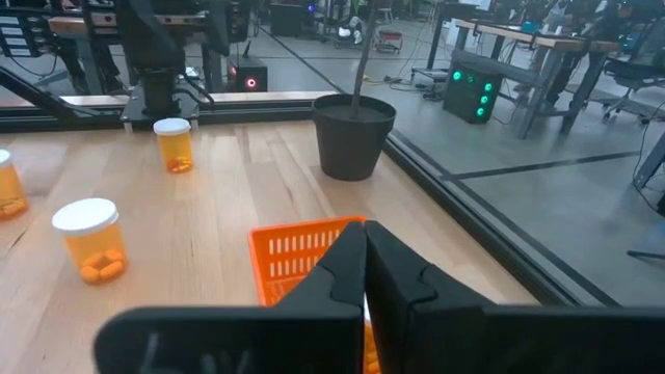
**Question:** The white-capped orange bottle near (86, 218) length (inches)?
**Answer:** I'd put the white-capped orange bottle near (86, 218) at 3.0in.

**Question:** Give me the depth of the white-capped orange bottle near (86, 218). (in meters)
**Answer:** Around 0.280m.

